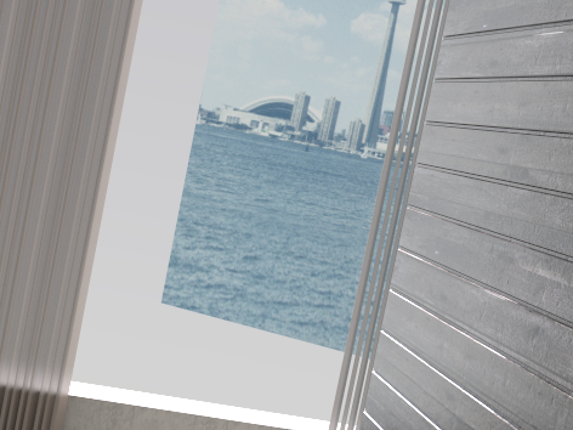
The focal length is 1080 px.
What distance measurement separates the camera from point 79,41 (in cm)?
344

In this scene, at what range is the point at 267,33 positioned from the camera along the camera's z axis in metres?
34.0

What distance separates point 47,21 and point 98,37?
0.56ft

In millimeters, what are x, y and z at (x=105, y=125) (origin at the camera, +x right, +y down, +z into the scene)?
(-599, -295, 3511)

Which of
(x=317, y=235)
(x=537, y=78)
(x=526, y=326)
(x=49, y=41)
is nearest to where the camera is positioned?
(x=526, y=326)

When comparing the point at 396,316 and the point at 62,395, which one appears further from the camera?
the point at 62,395

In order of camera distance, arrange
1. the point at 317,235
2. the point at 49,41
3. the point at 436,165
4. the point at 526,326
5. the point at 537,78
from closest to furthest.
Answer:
the point at 526,326 → the point at 537,78 → the point at 436,165 → the point at 49,41 → the point at 317,235

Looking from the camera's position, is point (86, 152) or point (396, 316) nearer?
point (396, 316)

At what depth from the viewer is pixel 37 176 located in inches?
136

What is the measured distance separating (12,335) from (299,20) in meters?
30.9

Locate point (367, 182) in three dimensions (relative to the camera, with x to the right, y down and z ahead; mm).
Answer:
(2423, -983, 33116)

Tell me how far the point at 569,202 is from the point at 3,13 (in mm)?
1943

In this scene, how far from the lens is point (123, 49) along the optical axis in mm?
3473

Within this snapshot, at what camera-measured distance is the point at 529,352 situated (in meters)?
2.37

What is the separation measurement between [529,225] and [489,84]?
0.50 m

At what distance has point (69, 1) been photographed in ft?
11.2

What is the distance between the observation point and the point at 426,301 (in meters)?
2.98

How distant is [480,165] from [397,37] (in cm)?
3059

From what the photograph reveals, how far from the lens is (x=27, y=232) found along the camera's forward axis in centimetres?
348

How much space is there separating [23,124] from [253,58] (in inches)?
1221

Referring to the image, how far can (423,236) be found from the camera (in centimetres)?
309

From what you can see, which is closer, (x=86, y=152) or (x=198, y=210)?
(x=86, y=152)

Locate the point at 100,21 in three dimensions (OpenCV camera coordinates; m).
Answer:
(-0.60, -0.63, 3.44)
